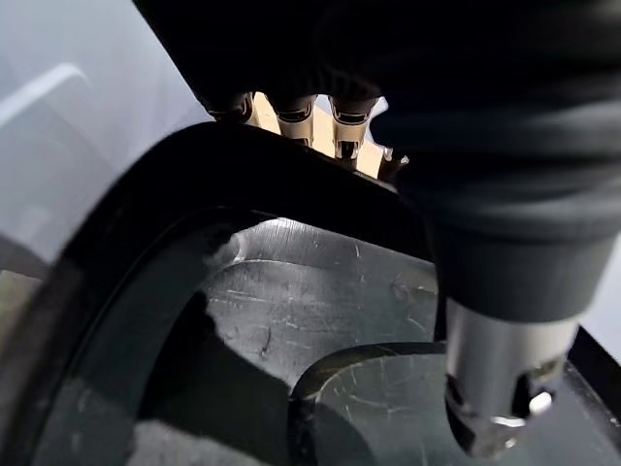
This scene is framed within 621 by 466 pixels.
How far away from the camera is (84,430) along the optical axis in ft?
0.284

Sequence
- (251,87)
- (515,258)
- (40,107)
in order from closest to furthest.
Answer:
(515,258), (251,87), (40,107)

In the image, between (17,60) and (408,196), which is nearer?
(408,196)

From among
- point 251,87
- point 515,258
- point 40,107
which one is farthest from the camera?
point 40,107

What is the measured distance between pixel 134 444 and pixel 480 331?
102mm

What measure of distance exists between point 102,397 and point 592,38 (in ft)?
0.452

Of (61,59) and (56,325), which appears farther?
(61,59)

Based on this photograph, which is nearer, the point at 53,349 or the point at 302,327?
the point at 53,349

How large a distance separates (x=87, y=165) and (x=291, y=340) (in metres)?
0.113

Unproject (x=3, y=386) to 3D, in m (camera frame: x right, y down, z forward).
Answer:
(-0.083, 0.036, 0.079)

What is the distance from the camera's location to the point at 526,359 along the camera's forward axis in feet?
0.193

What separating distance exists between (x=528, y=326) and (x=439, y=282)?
1.8cm

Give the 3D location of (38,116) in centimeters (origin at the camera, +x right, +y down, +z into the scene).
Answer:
(-10.9, -5.2, 11.8)

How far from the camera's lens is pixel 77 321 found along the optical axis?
9.8cm

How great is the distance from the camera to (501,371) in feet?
0.203

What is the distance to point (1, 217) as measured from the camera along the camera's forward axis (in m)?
0.101

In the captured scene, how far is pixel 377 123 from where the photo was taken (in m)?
0.061

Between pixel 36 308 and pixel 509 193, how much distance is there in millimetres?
127

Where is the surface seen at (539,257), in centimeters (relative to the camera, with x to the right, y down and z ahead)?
(3.6, 0.1, 5.0)

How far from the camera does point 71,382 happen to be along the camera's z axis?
0.308 feet

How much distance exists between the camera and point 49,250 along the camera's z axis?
0.105m

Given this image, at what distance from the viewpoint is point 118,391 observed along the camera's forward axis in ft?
0.323
